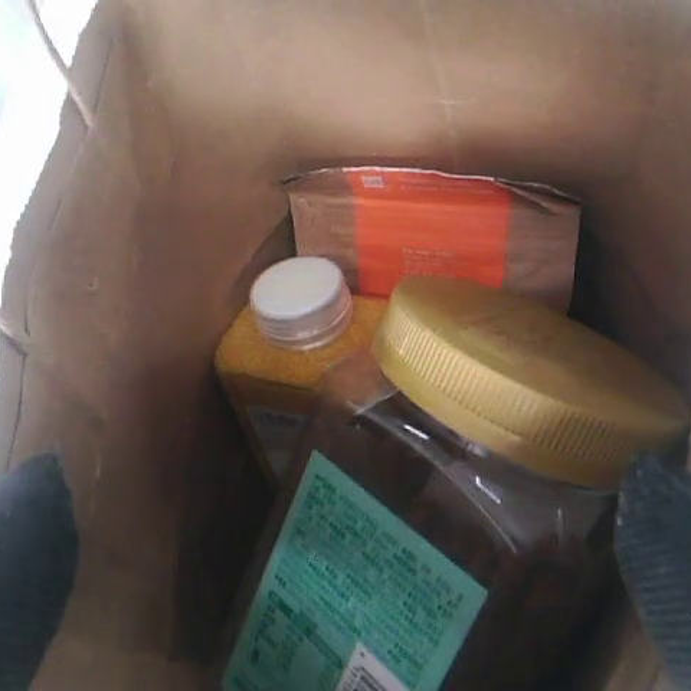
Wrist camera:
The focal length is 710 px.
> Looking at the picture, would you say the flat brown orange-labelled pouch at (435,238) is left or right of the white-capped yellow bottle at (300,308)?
Right.
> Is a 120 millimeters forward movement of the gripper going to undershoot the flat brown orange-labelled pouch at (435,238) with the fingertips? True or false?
True.
